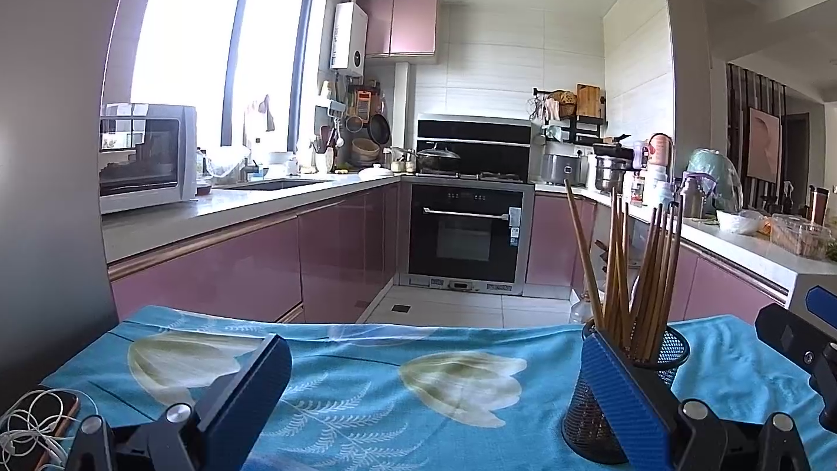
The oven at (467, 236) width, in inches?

32 inches.

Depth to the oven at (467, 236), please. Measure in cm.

248 centimetres.

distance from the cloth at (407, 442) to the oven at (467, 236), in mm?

2246 millimetres.

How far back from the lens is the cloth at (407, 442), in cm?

25 centimetres.

